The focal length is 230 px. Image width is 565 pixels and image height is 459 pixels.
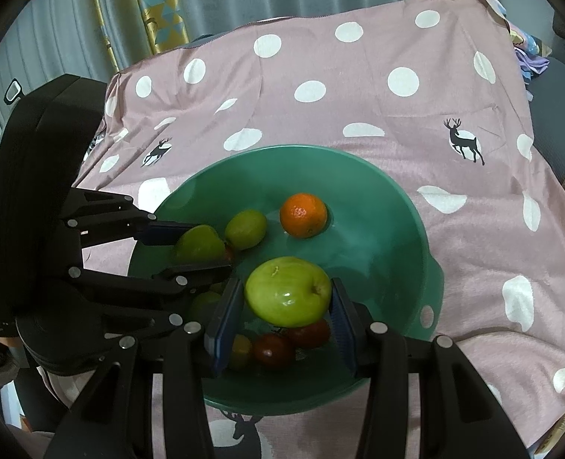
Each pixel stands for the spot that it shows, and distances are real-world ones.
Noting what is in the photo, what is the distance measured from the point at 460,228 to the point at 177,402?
0.277 m

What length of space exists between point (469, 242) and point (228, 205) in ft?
0.868

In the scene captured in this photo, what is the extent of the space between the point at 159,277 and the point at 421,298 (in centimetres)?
14.1

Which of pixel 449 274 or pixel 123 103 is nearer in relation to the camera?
pixel 449 274

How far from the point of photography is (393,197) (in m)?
0.149

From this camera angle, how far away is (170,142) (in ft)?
1.408

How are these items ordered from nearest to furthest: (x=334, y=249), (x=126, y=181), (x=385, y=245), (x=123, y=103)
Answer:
(x=385, y=245), (x=334, y=249), (x=126, y=181), (x=123, y=103)

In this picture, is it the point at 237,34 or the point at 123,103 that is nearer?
the point at 237,34

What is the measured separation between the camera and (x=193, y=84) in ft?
1.604

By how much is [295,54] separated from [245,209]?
17.22 inches

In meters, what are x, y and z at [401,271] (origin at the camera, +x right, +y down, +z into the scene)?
(0.080, 0.029, 0.138)

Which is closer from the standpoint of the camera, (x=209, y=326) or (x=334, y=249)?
(x=209, y=326)

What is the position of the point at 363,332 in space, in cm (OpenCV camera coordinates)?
(3.0, 3.8, 7.4)

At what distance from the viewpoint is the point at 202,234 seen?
0.154 m

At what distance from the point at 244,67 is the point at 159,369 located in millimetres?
598

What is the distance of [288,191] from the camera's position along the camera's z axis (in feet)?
0.737

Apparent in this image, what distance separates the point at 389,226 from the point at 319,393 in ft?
0.413

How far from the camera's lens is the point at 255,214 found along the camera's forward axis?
0.220 m

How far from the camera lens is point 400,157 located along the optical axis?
0.274 m

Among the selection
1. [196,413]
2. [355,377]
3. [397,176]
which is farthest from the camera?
[397,176]

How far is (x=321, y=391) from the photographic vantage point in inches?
3.33

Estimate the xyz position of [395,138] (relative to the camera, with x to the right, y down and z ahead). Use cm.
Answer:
(17.7, -14.4, 30.8)

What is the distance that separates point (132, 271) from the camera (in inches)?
5.57
